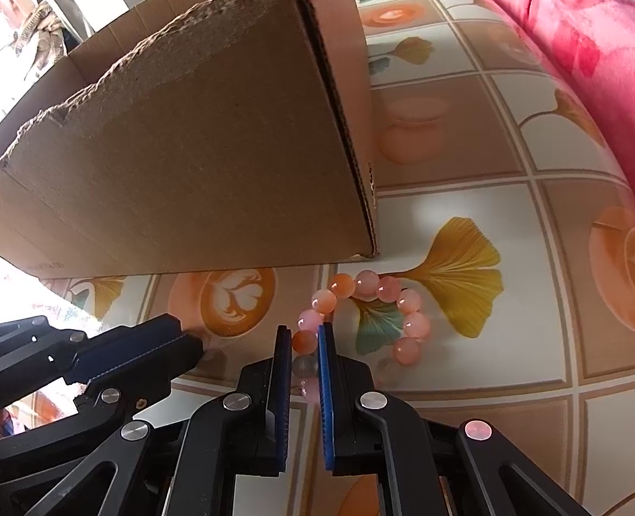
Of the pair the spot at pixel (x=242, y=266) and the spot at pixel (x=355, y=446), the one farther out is the spot at pixel (x=242, y=266).
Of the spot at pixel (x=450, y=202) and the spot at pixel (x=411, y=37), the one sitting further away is the spot at pixel (x=411, y=37).
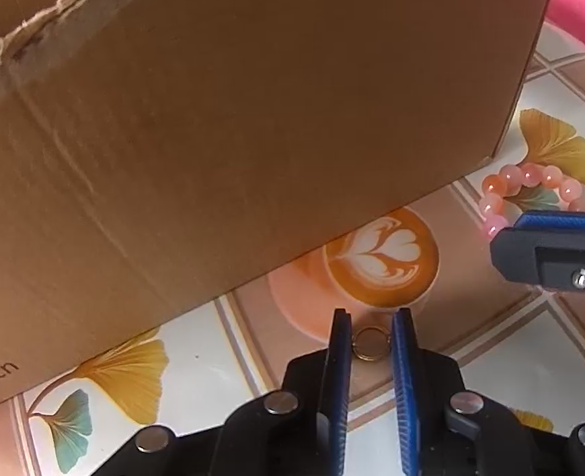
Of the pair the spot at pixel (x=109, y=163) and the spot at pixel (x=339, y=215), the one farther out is the spot at pixel (x=339, y=215).
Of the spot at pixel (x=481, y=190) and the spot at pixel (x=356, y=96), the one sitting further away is the spot at pixel (x=481, y=190).
